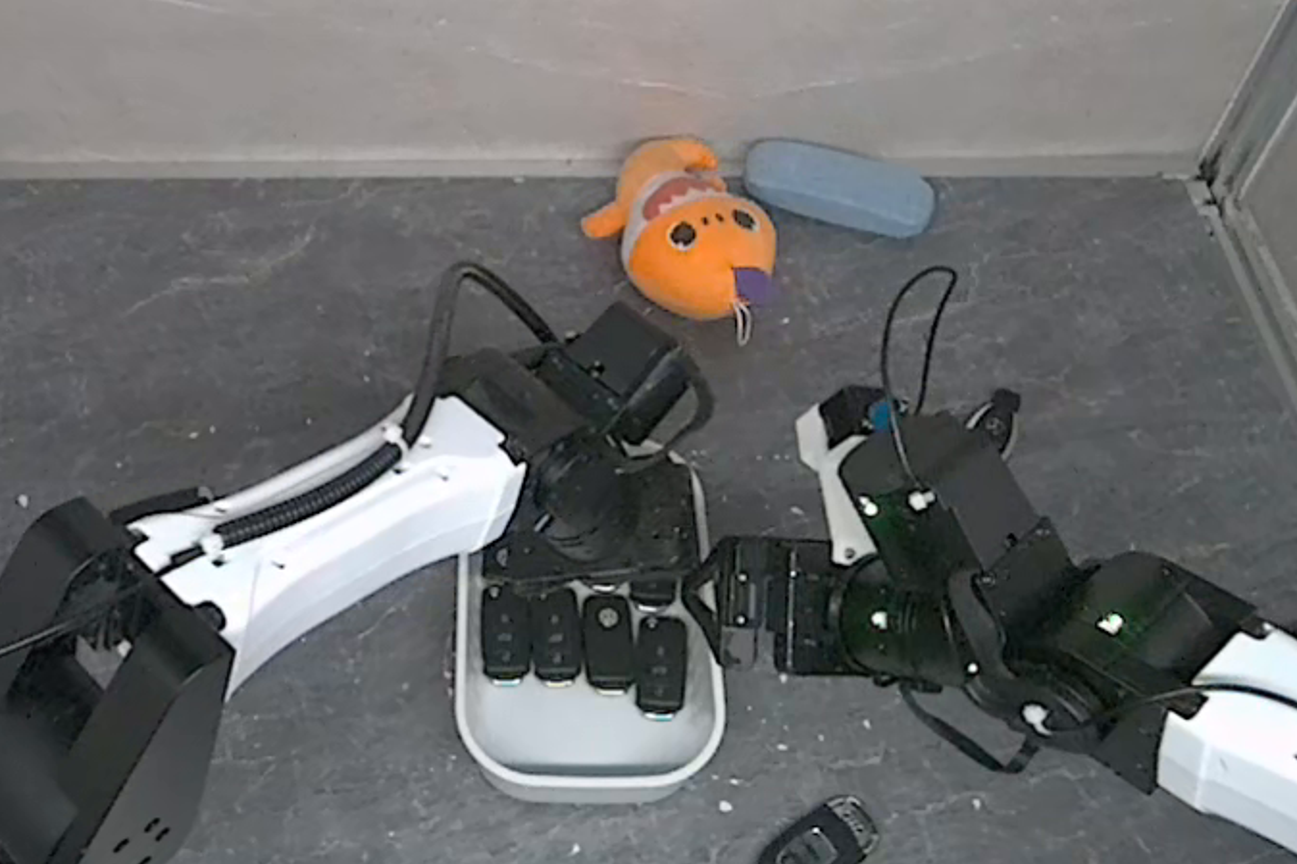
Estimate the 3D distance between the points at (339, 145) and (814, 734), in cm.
64.8
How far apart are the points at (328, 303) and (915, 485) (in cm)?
63.2
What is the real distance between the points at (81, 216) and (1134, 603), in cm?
90.8
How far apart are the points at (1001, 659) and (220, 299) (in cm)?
72.5
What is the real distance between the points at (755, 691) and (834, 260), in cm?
39.3
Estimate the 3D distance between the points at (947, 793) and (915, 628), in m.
0.30
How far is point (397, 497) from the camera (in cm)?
58.0
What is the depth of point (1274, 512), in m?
1.02
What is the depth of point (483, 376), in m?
0.66
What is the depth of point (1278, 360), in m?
1.14
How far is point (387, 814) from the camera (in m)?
0.88
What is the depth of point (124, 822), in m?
0.49
